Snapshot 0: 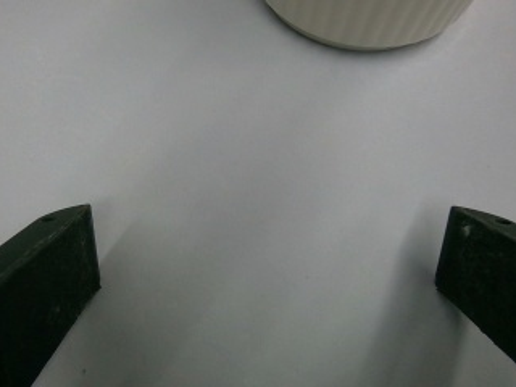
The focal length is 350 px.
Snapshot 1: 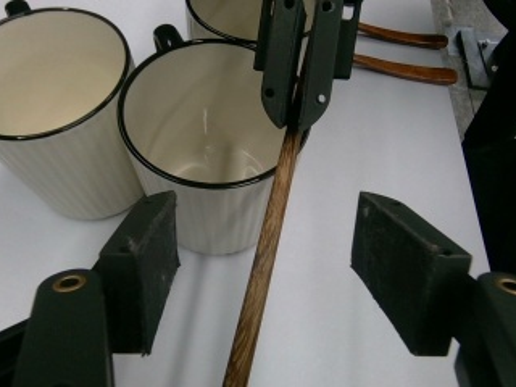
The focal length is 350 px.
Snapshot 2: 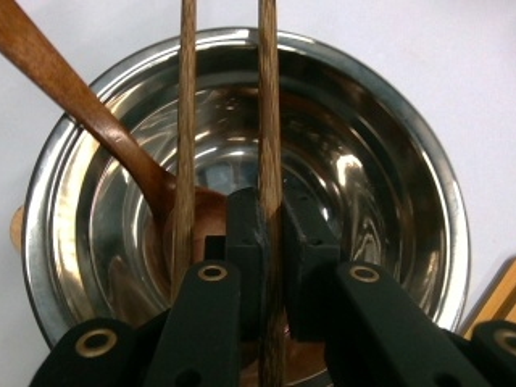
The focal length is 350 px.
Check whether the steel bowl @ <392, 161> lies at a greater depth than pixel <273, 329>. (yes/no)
yes

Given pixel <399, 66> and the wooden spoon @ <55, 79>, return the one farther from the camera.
Between pixel <399, 66> and the wooden spoon @ <55, 79>, the one lying at greater depth is pixel <399, 66>.

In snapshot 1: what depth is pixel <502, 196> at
Pixel <502, 196> is at a depth of 14.2in.

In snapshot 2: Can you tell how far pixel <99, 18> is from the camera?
The distance between the lens and pixel <99, 18> is 7.2in.

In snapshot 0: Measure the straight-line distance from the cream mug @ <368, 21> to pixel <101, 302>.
The estimated distance from pixel <101, 302> to the cream mug @ <368, 21> is 4.5in.

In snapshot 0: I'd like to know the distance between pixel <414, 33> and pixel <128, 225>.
The segment joining pixel <414, 33> and pixel <128, 225> has a length of 4.3in.

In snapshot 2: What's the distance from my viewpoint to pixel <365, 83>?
The scene depth at pixel <365, 83> is 5.1in.

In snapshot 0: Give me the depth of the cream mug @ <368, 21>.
The cream mug @ <368, 21> has a depth from the camera of 4.4in.

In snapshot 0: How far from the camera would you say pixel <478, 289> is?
The range from the camera to pixel <478, 289> is 3.1in.

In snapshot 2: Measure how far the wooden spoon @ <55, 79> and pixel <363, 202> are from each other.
The direct distance between the wooden spoon @ <55, 79> and pixel <363, 202> works out to 4.7in.

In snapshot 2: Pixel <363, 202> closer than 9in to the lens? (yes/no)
yes

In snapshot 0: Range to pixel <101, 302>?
From where the picture was taken, pixel <101, 302> is about 3.6in away.

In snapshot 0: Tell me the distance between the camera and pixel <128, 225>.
The camera's distance to pixel <128, 225> comes out to 3.9in.

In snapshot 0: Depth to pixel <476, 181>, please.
Measured from the camera, pixel <476, 181> is 4.4in away.

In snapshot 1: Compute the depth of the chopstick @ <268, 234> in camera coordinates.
The estimated depth of the chopstick @ <268, 234> from the camera is 4.4in.

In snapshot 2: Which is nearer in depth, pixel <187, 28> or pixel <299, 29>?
Of pixel <187, 28> and pixel <299, 29>, the shallower in depth is pixel <187, 28>.

